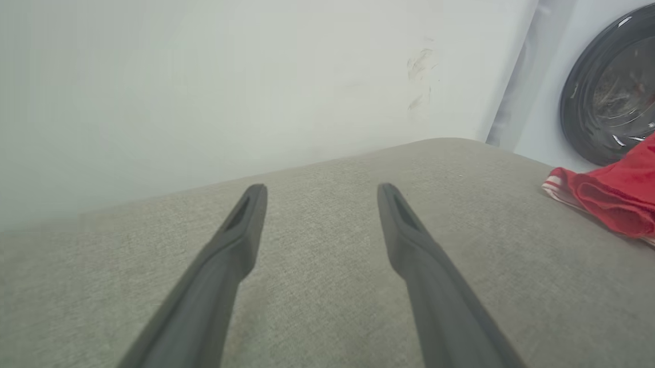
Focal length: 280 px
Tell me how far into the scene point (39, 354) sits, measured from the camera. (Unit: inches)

4.8

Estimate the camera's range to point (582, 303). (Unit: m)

0.180

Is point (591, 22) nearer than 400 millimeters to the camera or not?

no

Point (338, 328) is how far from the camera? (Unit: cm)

14.9

